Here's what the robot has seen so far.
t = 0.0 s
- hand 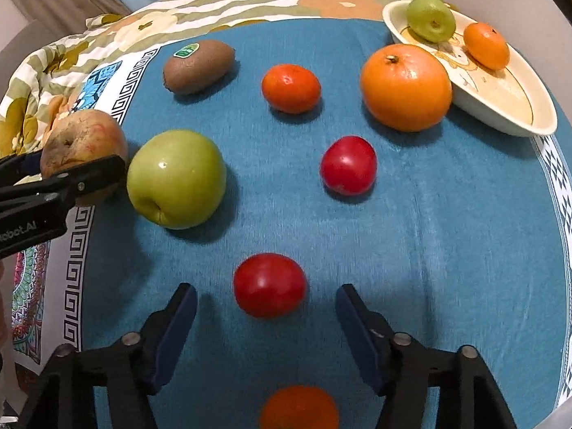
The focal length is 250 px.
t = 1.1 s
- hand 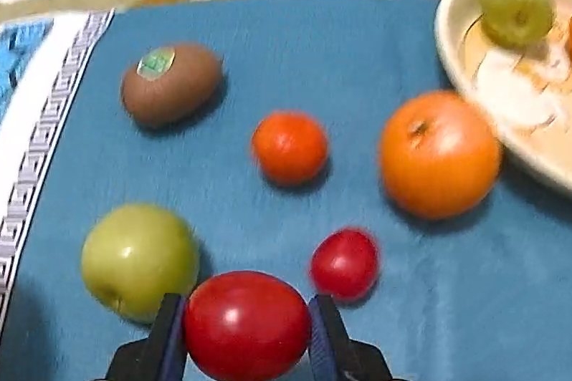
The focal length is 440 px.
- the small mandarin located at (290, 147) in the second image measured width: 3.8 centimetres
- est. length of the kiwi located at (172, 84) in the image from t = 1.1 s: 6.6 centimetres
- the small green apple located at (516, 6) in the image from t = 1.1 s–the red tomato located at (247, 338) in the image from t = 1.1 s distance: 25.6 centimetres
